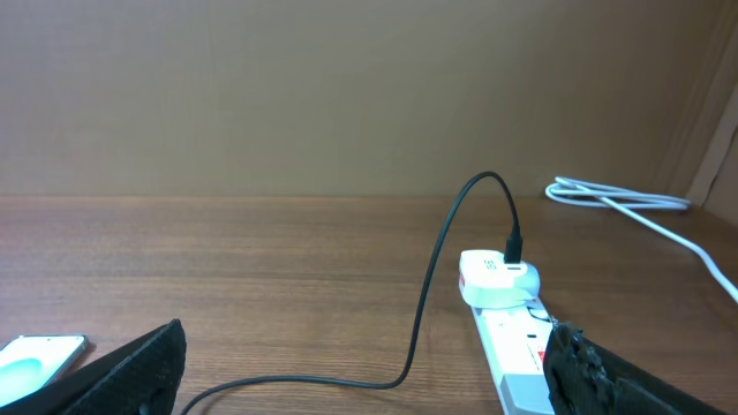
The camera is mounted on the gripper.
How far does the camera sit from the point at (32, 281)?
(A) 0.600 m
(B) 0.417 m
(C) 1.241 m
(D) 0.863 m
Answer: B
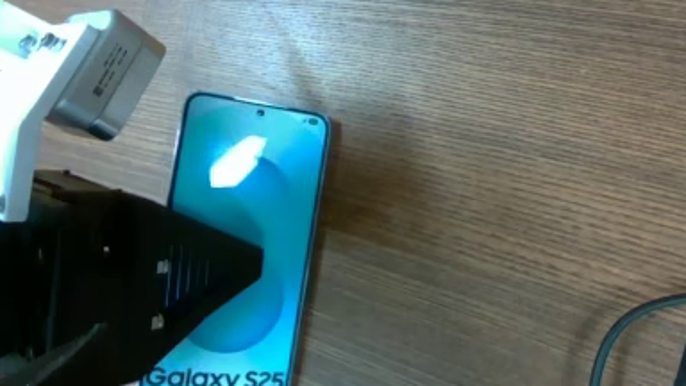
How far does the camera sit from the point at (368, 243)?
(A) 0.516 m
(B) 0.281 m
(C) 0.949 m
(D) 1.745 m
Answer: B
